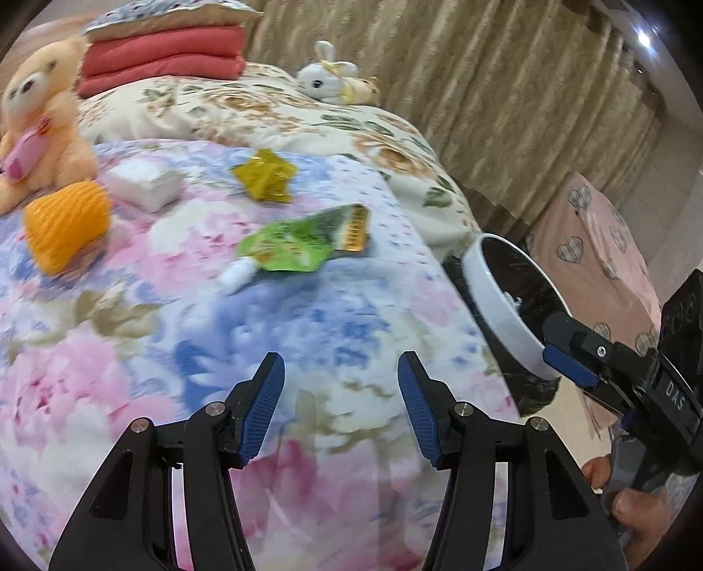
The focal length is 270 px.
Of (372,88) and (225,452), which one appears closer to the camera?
(225,452)

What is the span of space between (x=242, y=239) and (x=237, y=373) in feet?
0.391

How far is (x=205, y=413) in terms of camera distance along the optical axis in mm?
70

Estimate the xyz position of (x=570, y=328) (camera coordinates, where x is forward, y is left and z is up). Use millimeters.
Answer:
(105, -125, -21)

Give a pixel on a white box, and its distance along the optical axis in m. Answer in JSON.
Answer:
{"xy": [145, 180], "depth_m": 0.186}

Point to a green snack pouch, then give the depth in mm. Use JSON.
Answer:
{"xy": [303, 244], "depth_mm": 202}

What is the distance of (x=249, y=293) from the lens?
17.6 cm

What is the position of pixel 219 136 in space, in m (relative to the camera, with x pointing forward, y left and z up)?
(0.389, 0.207, 0.266)

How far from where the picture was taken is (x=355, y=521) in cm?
10.1

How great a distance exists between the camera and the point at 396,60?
1.035 m

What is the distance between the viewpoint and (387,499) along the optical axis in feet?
0.373

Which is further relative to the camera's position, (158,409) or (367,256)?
(367,256)

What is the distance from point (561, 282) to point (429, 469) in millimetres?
1737

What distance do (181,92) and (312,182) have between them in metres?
0.456

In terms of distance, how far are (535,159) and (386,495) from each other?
1.922 m

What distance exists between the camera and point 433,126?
124.6cm

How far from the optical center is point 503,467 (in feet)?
0.459

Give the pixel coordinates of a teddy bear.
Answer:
(40, 123)

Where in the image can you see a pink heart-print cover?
(593, 246)

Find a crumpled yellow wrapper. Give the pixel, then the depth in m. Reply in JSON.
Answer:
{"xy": [264, 176], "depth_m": 0.231}

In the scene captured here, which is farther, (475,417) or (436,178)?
(436,178)

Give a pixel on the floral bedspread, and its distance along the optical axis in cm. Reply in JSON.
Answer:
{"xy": [308, 316], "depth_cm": 18.3}

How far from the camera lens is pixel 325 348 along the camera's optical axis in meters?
0.172
